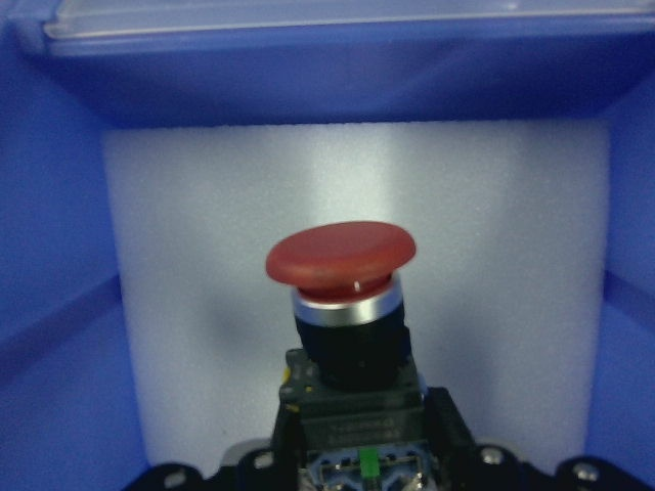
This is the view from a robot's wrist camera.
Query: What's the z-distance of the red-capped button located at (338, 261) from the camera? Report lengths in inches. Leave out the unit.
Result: 4.8
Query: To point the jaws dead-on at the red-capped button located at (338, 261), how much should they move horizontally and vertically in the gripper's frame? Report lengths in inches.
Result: 0.4 left, 2.3 up
